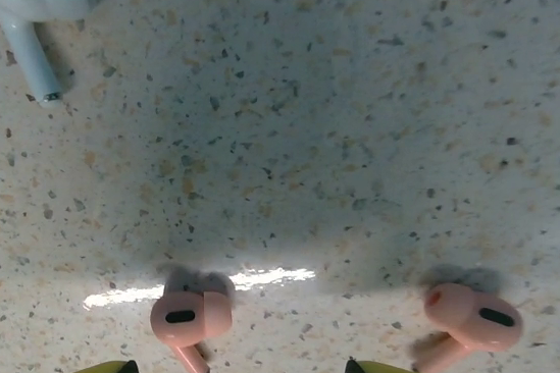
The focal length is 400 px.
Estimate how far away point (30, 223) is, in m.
0.111
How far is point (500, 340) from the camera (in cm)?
9.7
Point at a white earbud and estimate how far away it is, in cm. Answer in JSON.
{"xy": [21, 5], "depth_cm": 8.0}
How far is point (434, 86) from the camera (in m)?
0.090
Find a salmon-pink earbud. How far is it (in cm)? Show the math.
Position in the image: (185, 318)
Endpoints: (152, 310), (209, 337)
Size in the image = √((209 − 152)² + (337 − 310)²) = 63 px
Real size ≈ 1.7 cm
Depth = focal length × real size ÷ size in the image = 400 × 1.7 ÷ 63 = 10.8 cm
